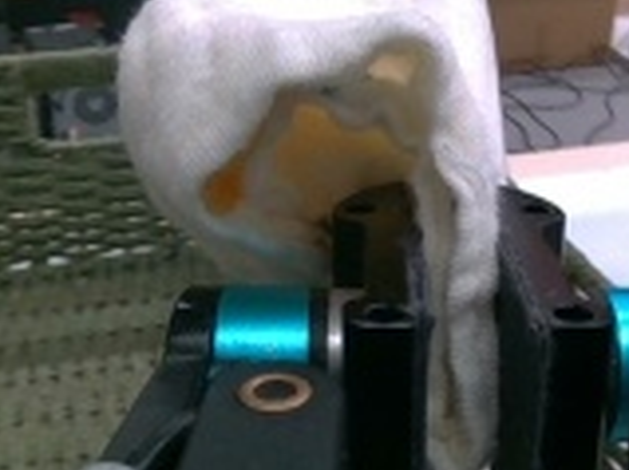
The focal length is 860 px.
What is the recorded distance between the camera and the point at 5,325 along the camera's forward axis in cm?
41.9

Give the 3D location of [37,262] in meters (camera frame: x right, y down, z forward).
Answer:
(-0.143, 0.014, 0.455)

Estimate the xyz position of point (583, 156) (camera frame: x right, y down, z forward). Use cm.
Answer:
(19.2, -5.7, 60.3)

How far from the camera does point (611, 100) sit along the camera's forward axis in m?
2.47

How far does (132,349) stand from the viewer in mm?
404

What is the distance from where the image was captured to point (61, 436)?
0.36 m

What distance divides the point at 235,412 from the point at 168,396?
0.01 metres

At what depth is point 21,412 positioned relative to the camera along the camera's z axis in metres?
0.37

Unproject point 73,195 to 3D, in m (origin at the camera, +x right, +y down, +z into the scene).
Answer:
(-0.123, -0.021, 0.446)

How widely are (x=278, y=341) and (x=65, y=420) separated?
307mm

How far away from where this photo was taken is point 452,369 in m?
0.10

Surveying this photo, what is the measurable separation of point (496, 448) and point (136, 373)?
31.5cm

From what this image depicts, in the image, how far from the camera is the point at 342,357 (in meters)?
0.08

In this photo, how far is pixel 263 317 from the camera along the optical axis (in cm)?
8.4

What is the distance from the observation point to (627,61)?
271.7cm
